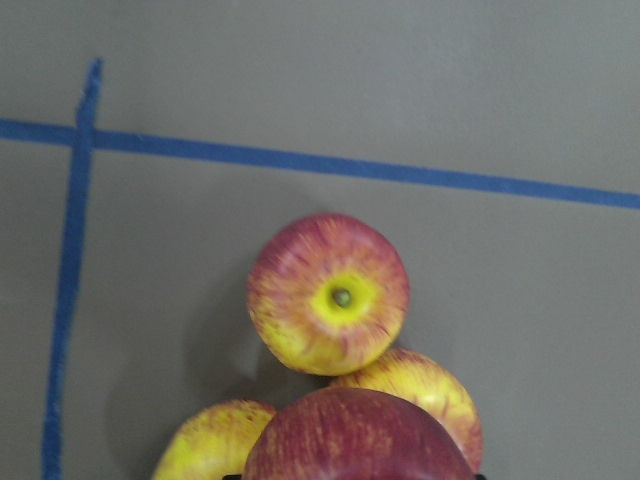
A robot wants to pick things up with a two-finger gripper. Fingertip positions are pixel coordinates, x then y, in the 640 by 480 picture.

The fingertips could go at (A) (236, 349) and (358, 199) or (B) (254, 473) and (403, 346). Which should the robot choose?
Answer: A

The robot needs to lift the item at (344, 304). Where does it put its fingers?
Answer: [[272, 378], [363, 205]]

